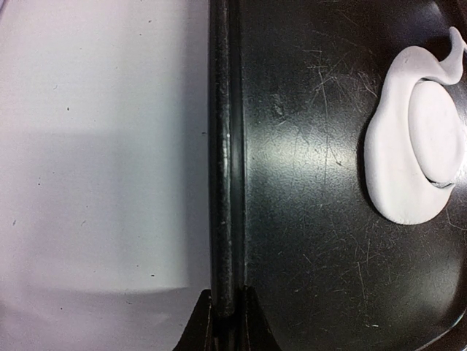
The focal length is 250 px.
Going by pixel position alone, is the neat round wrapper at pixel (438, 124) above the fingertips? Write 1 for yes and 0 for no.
1

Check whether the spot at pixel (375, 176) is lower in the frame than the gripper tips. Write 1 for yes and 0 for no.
0

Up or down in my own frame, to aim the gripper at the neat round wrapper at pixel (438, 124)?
Up

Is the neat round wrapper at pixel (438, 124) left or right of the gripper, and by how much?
Right: 12.4 centimetres

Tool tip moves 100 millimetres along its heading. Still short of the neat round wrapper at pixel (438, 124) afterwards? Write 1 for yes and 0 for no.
0

